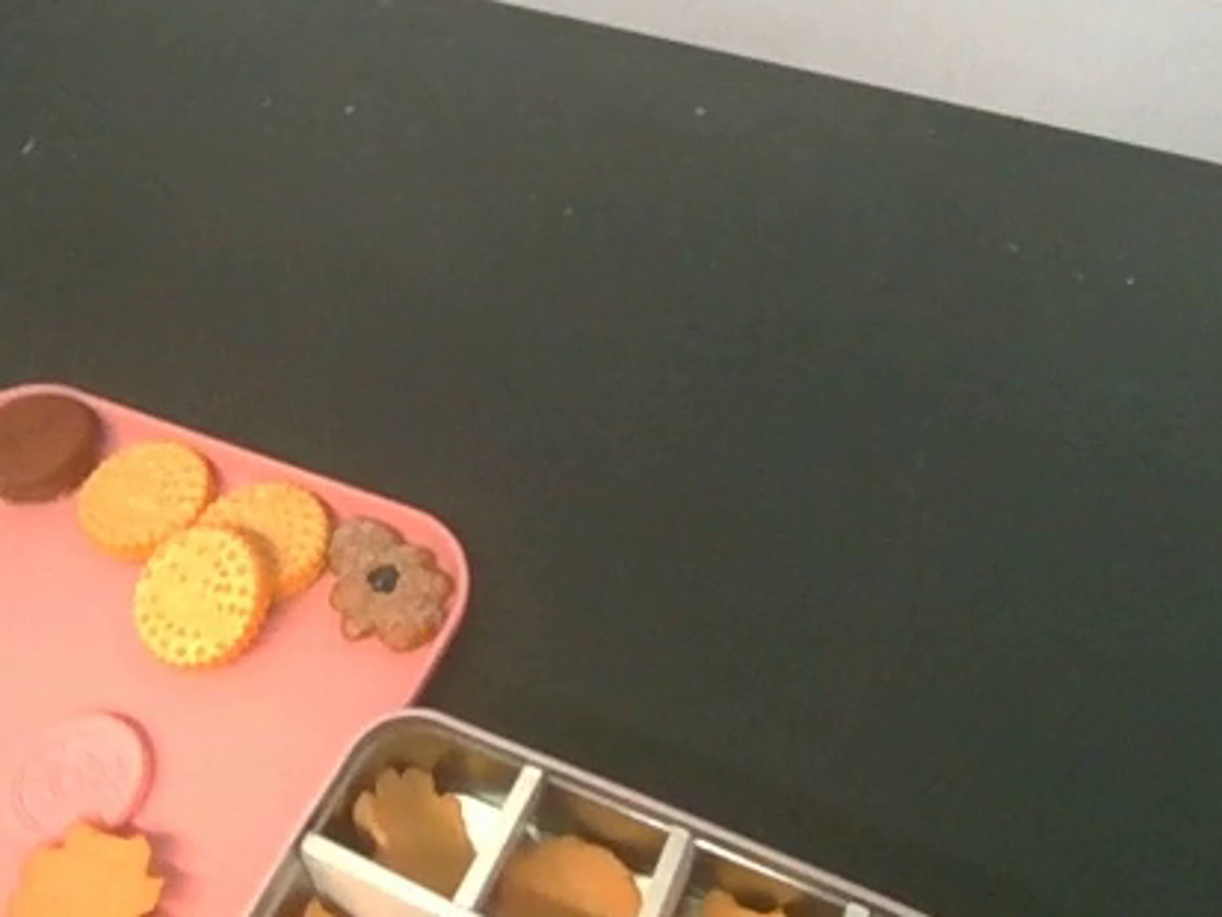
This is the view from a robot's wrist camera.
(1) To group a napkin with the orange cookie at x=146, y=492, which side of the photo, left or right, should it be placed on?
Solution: left
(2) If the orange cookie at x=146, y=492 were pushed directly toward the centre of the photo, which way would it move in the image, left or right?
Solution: right
